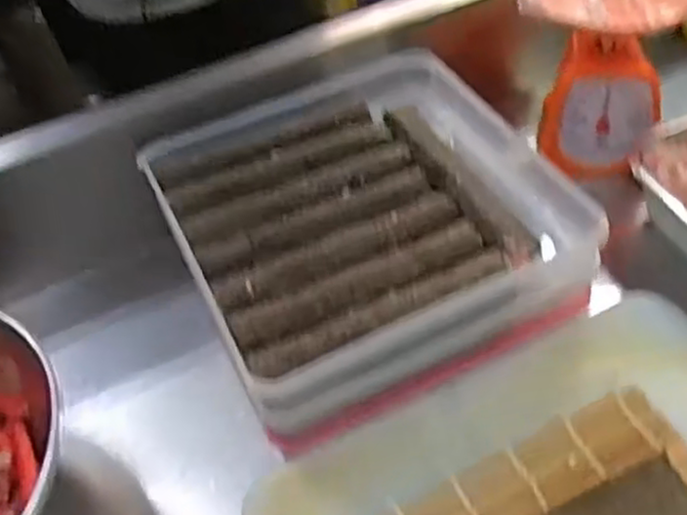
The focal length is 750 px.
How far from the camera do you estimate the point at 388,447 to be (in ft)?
1.818

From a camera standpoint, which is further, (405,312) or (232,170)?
(232,170)

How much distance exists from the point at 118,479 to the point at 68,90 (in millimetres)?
1122

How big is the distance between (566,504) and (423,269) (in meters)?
0.195

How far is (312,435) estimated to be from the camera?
21.67 inches

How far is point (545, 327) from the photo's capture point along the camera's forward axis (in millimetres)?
587

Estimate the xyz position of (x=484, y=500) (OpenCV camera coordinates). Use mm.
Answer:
(100, 173, 525)

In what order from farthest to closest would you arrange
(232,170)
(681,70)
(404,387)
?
(681,70), (232,170), (404,387)

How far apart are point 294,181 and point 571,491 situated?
0.332 meters

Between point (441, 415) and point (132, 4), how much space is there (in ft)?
3.004

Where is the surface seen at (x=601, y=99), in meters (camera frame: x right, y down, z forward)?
(0.261, -0.160, 0.742)

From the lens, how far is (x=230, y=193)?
631mm

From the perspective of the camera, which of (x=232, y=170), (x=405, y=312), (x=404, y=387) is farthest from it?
(x=232, y=170)

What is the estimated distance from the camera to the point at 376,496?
53.3 cm

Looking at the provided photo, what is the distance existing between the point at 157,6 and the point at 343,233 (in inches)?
32.22

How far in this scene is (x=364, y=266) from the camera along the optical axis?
57.0 centimetres

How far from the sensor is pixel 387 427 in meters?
0.563

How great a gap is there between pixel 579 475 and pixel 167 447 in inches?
13.62

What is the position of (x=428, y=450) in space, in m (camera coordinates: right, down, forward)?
(0.063, 0.143, 0.549)

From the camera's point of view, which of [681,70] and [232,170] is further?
[681,70]

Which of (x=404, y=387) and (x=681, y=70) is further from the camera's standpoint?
(x=681, y=70)

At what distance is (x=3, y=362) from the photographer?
0.581m

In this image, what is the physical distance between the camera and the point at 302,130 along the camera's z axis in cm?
68.8
